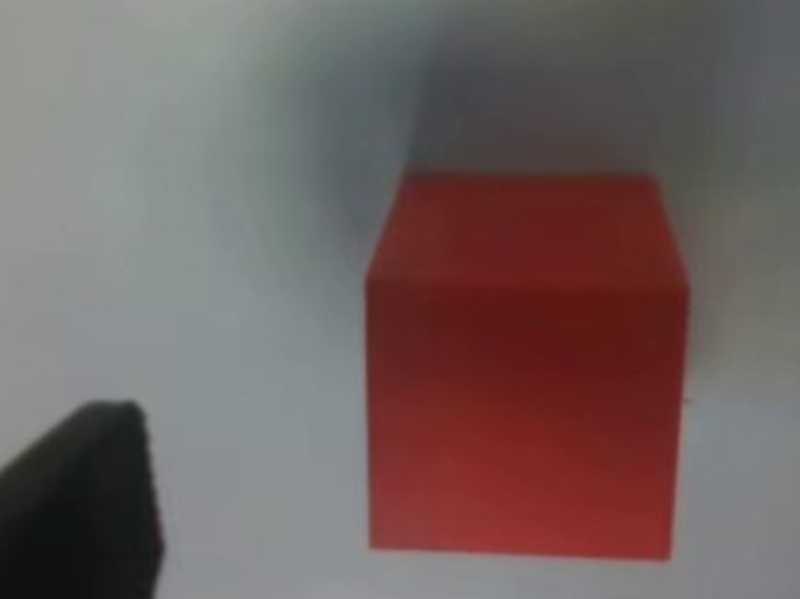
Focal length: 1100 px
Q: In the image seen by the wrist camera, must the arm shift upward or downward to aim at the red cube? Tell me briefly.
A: In the gripper's camera frame, the direction toward the red cube is up.
